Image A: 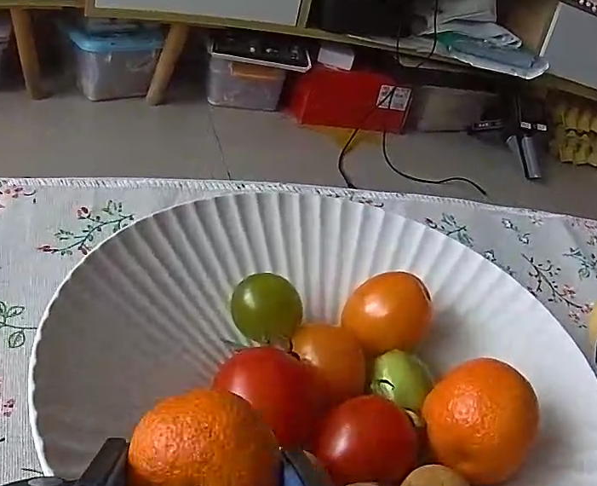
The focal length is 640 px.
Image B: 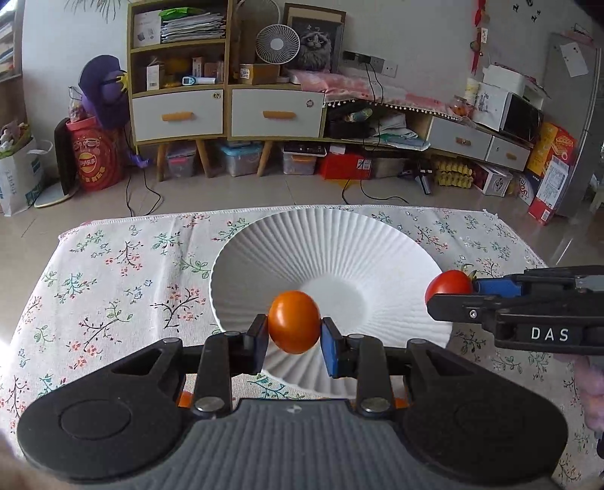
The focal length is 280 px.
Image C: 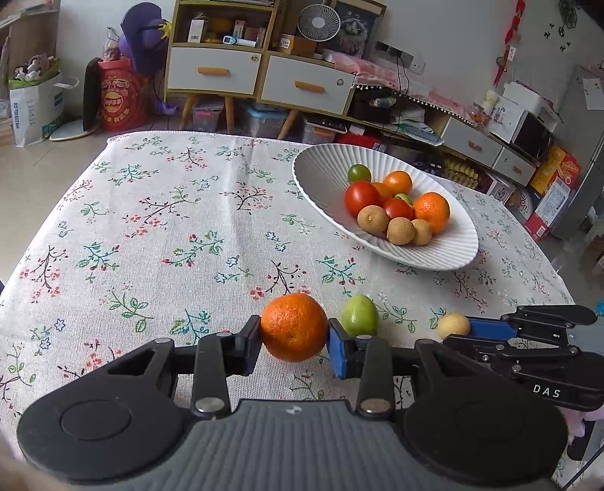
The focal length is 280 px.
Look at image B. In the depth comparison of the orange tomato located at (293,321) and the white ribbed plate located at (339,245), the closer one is the orange tomato.
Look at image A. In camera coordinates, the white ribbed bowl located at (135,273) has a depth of 23.0cm.
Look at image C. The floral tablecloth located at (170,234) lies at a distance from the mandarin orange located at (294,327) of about 14.5cm.
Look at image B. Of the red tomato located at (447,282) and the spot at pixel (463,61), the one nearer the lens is the red tomato located at (447,282).
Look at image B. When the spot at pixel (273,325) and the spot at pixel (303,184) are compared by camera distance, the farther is the spot at pixel (303,184).
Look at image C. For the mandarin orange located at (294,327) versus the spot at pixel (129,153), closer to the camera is the mandarin orange located at (294,327).
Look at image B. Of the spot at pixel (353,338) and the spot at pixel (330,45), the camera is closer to the spot at pixel (353,338).
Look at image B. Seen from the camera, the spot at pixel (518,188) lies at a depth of 147.0cm.
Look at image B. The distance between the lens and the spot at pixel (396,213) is 39.7cm.
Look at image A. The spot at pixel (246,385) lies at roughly 19.5cm from the camera.
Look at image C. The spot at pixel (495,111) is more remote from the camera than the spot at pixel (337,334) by 110.4cm.
